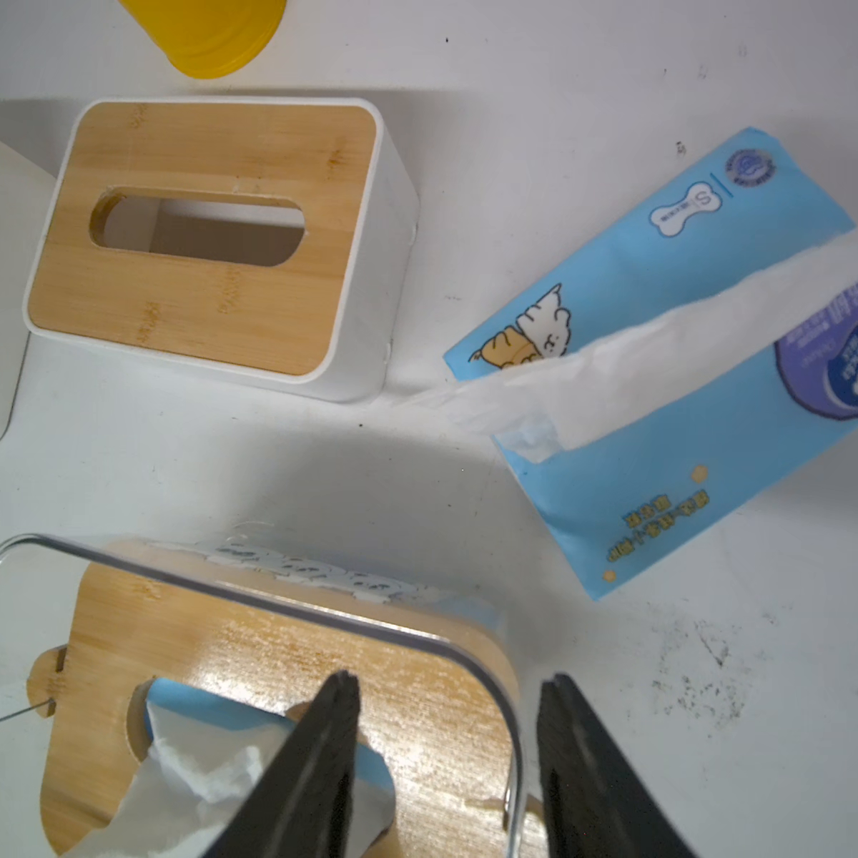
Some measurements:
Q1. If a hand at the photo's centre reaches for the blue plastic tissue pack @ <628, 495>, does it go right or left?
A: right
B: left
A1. A: right

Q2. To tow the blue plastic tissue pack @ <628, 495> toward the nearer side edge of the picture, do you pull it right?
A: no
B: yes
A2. B: yes

